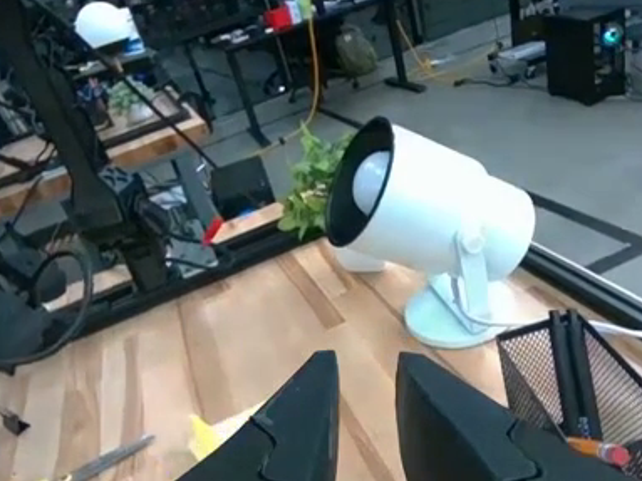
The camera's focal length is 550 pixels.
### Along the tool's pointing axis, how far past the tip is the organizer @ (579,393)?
roughly 18.0cm

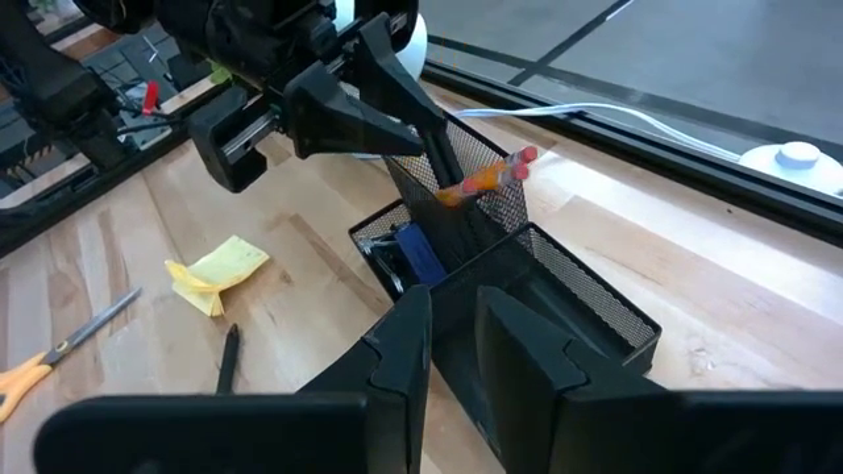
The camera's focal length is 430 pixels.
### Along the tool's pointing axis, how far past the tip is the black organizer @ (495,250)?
roughly 15.6cm

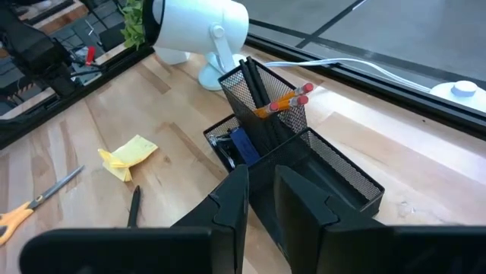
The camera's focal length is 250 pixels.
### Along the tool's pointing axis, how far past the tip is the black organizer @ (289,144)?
roughly 15.9cm

